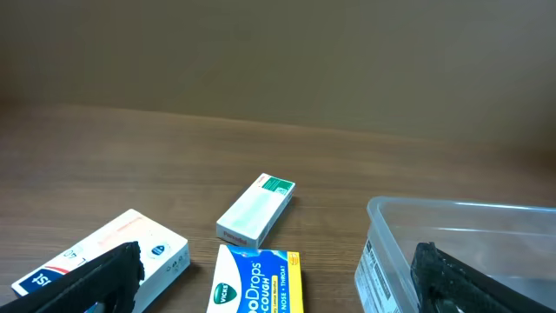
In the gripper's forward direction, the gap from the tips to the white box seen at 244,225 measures 17.1 cm.
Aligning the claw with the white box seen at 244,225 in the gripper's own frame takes 3.7 cm to the left and 12.9 cm down.
